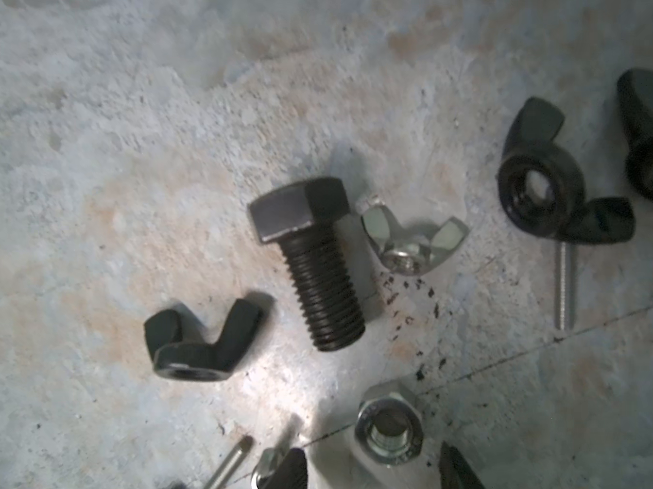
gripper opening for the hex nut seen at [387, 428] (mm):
19
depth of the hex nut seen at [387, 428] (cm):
9.4
